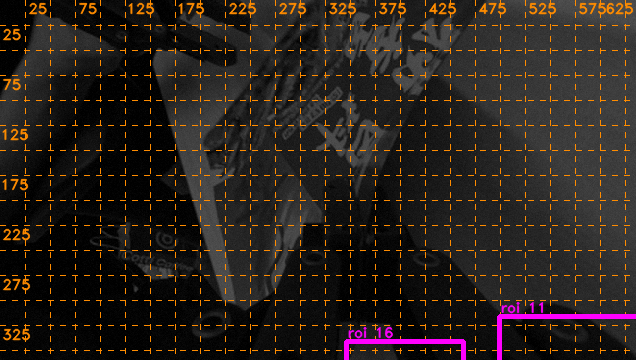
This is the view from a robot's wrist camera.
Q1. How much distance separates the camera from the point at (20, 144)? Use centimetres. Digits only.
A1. 32.4

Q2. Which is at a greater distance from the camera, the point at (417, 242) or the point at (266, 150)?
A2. point at (266, 150)

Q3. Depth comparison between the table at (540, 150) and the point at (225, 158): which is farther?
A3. point at (225, 158)

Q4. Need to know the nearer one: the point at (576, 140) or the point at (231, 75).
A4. point at (576, 140)

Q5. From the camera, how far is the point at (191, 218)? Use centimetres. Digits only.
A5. 47.0

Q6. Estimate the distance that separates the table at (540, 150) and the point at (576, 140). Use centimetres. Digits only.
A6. 1.1

